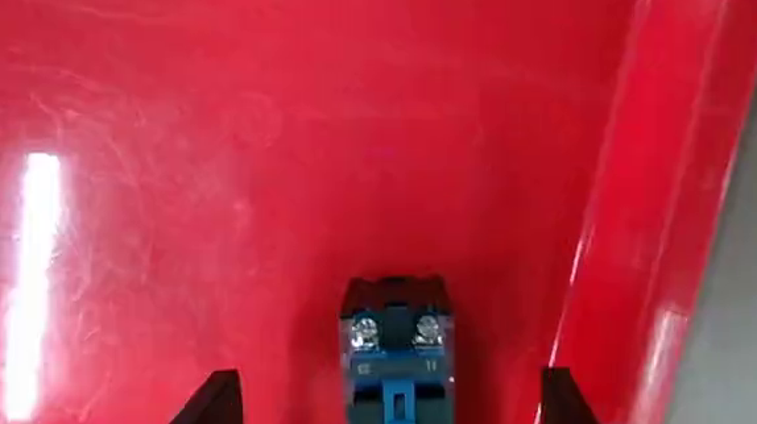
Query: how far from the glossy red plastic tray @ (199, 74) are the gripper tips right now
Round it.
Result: 0.11 m
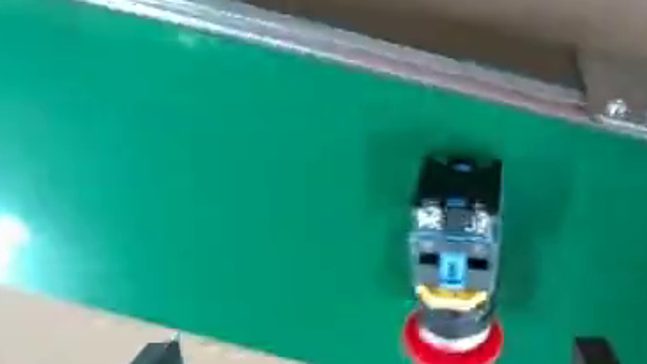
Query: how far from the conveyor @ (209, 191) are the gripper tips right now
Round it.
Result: 0.14 m
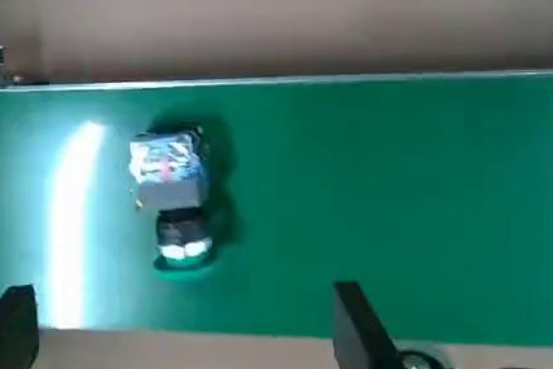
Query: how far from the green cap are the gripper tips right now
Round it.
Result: 0.13 m
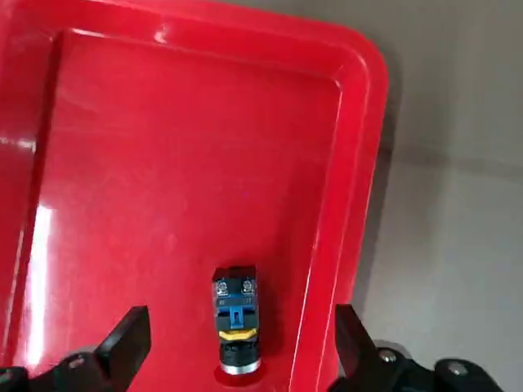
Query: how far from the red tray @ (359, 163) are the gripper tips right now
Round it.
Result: 0.12 m
